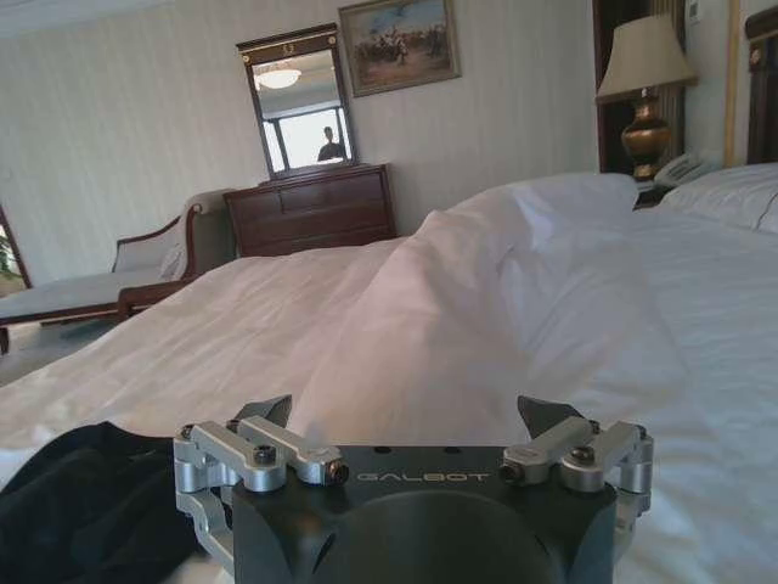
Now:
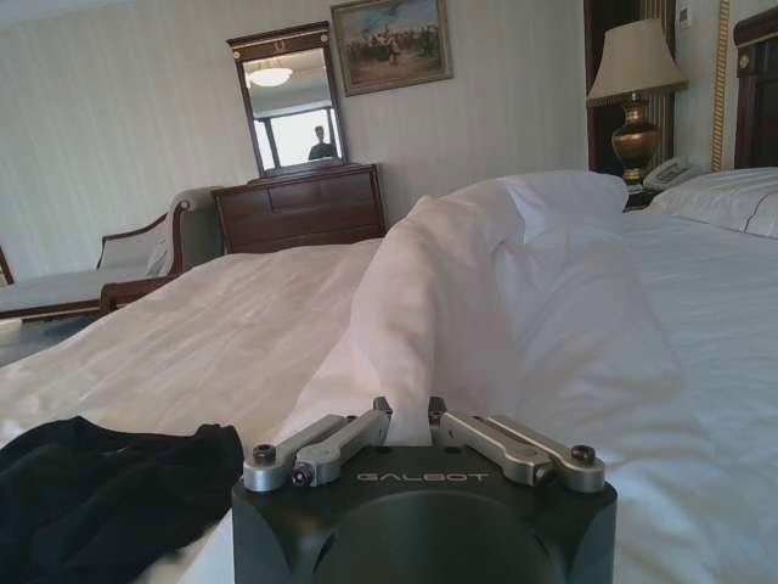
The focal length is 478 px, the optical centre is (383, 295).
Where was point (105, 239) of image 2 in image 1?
[119, 242]
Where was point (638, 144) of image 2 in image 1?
[649, 140]
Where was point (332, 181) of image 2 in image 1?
[342, 182]
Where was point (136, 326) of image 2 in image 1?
[155, 331]
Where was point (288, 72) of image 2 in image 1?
[297, 73]
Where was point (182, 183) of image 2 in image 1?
[194, 185]
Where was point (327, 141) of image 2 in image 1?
[336, 141]
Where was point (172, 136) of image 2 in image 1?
[183, 140]
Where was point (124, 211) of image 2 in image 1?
[138, 214]
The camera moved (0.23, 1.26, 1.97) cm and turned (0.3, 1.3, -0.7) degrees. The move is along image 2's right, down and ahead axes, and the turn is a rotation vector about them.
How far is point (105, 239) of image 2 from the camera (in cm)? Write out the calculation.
Same point in image 1: (119, 242)
Lens distortion: small
With the camera's turn undone = (119, 242) rotated by (-0.3, -1.3, 0.7) degrees = (105, 241)
Shift in y = 241 - 239 = 2 px, too small to triangulate
Depth by eye ≈ 385.5 cm
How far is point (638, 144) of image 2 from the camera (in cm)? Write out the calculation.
Same point in image 1: (649, 140)
Lens distortion: small
With the camera's turn undone = (649, 140) rotated by (-0.3, -1.3, 0.7) degrees = (636, 148)
Shift in y = 148 - 144 = 4 px, too small to triangulate
Depth by eye ≈ 224.6 cm
